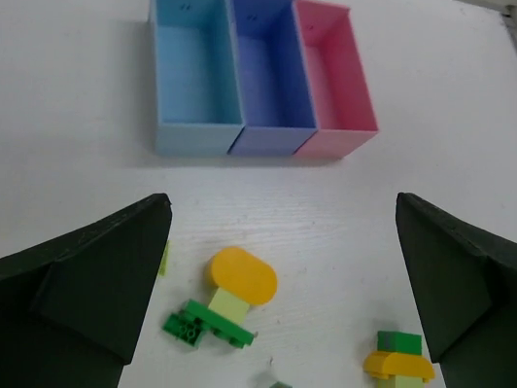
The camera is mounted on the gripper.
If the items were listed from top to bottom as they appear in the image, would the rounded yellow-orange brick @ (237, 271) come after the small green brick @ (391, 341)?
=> no
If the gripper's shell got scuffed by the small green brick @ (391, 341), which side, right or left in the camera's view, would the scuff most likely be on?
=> right
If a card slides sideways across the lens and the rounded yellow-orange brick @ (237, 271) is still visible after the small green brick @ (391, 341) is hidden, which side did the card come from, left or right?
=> right
